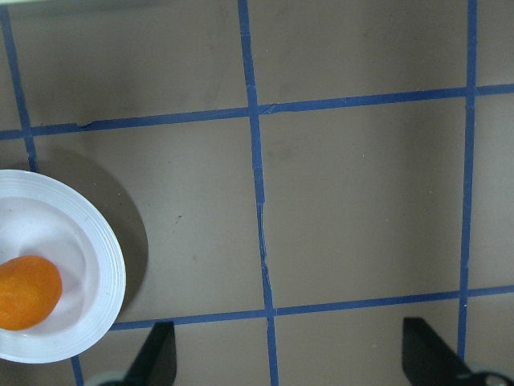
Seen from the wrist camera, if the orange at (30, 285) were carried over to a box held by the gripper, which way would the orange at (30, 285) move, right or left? Right
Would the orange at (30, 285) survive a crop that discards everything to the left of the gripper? No
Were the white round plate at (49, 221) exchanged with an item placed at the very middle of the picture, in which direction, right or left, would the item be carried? Left
